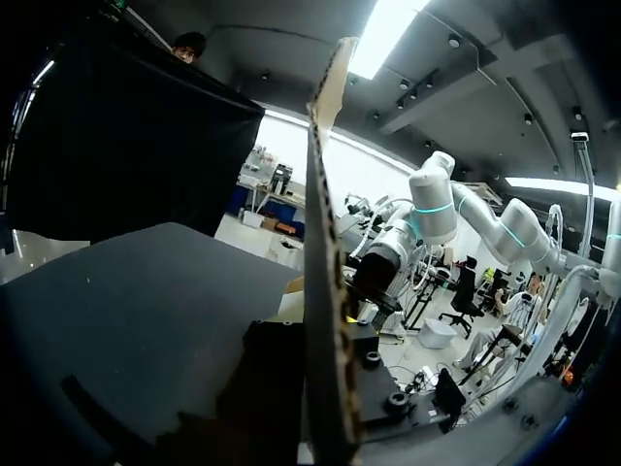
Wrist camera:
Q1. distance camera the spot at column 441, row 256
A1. About 4046 millimetres.

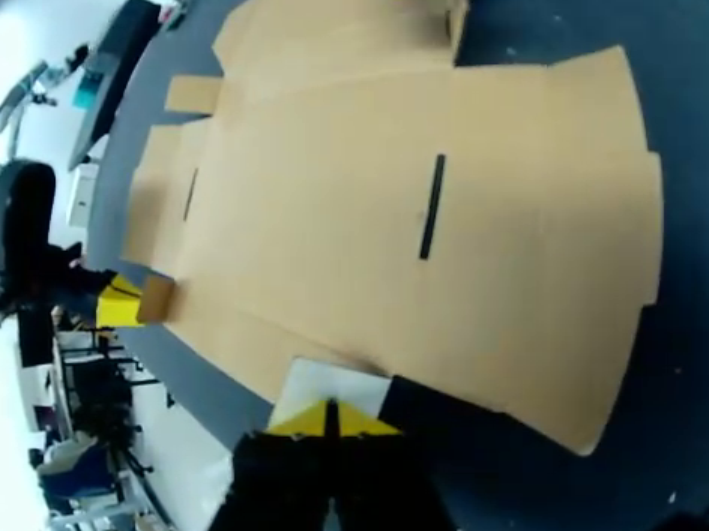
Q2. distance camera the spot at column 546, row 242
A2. About 95 millimetres.

